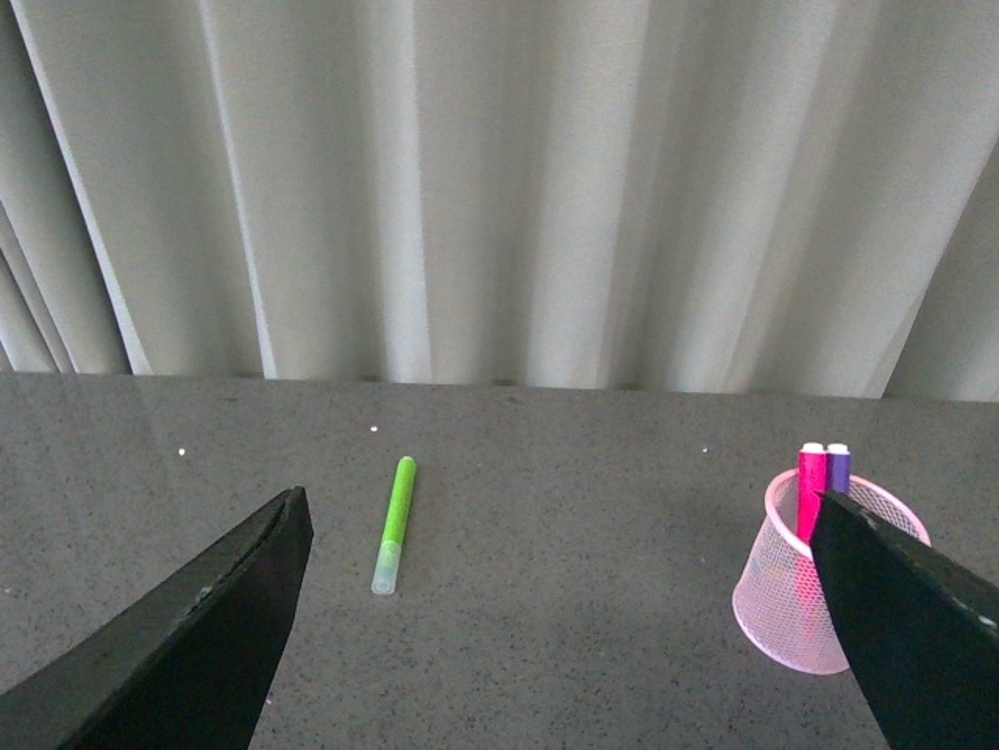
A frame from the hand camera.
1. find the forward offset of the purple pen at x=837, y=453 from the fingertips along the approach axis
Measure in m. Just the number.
0.201
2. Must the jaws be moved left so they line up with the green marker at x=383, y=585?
Yes.
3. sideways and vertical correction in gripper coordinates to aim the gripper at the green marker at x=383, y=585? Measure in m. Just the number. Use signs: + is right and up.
[-0.088, -0.265]
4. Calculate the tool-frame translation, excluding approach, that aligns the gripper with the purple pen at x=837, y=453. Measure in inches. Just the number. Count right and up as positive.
[7.1, -5.4]
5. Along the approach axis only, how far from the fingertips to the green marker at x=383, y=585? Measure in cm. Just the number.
22.5
